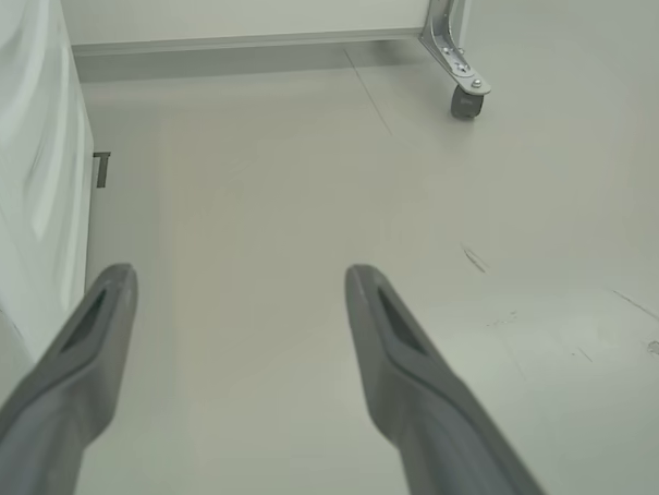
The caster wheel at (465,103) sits 83.7 cm from the camera.
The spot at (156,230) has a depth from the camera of 61.6 cm.
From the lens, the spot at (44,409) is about 6.3 cm away.
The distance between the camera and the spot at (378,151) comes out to 77.8 cm.
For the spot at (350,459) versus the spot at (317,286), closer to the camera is the spot at (350,459).
